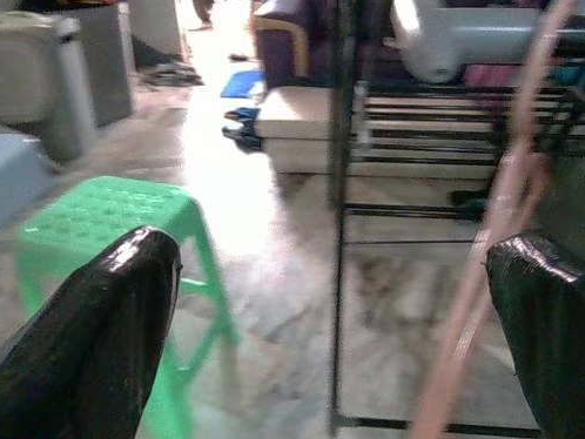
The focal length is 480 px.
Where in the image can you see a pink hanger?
[470,298]

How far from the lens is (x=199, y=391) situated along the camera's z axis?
3.366 ft

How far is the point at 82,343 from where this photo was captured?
0.209 feet

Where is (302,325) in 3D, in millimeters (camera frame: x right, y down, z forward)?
(25, 267, 1197)

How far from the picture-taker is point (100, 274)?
0.075 meters

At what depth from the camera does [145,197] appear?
0.900 meters

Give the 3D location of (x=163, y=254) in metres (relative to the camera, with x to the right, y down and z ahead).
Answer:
(-0.025, 0.007, 0.093)

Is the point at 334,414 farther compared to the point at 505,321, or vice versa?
the point at 334,414

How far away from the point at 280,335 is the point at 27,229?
60.9cm

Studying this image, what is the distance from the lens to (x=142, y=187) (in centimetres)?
93.1

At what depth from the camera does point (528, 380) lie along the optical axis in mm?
88

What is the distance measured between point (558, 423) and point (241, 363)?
1.067 meters

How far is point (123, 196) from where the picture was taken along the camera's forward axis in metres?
0.904

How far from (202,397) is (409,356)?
0.473 meters

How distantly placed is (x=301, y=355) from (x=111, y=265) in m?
1.082

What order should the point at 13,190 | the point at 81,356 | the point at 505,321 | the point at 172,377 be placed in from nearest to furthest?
the point at 81,356, the point at 505,321, the point at 13,190, the point at 172,377

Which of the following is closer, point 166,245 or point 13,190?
point 166,245

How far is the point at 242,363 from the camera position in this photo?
3.581ft
